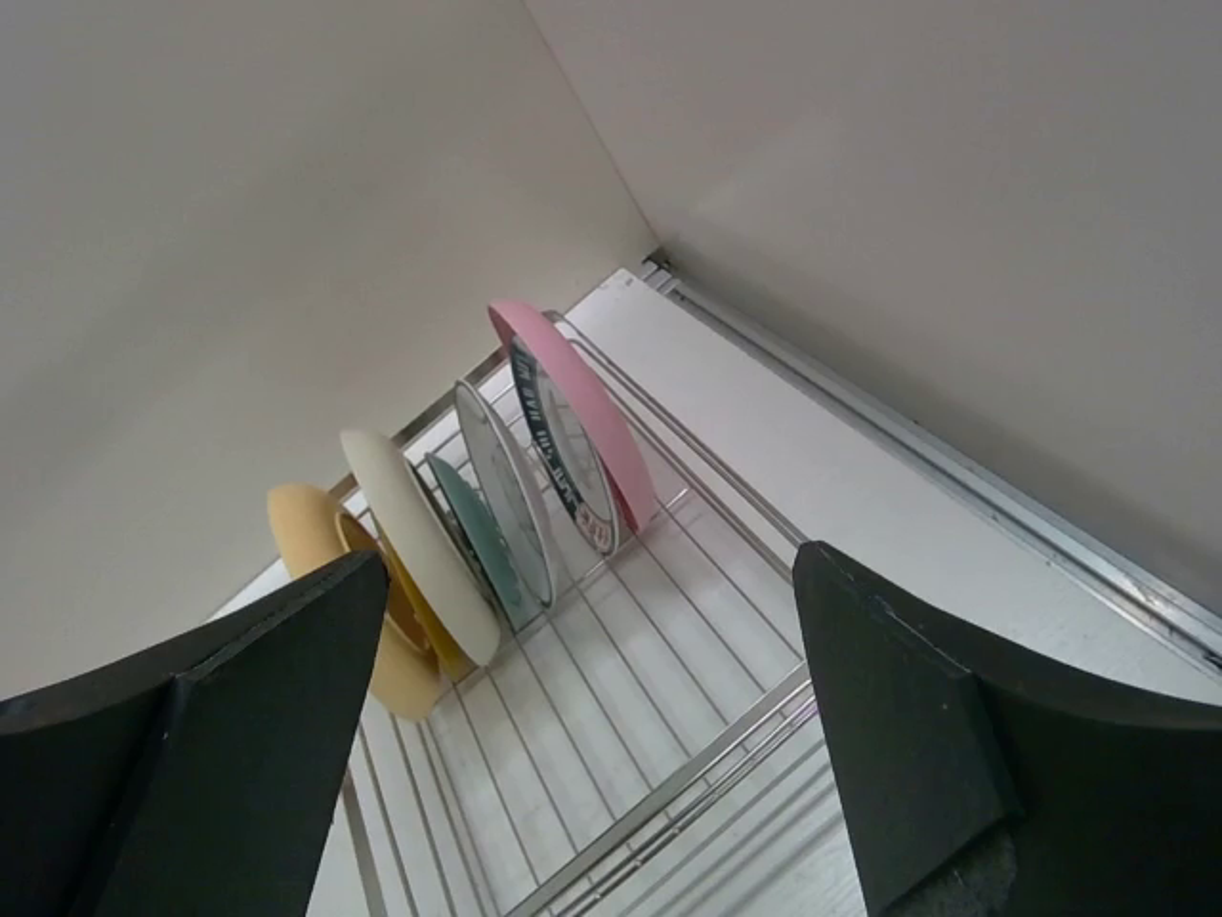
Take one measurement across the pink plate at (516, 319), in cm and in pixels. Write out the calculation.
True span ≈ 16.5 cm
Opposite edges: (509, 300), (654, 509)
Apparent span = √((654 − 509)² + (509 − 300)²) = 254 px
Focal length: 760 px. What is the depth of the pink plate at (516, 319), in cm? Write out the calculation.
Distance = focal length × true span ÷ apparent span = 760 × 16.5 ÷ 254 = 49.4 cm
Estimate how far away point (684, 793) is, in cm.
46.4
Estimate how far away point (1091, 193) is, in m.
0.30
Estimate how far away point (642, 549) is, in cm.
59.1
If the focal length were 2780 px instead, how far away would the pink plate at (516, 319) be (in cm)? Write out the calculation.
Distance = focal length × true span ÷ apparent span = 2780 × 16.5 ÷ 254 = 180.6 cm
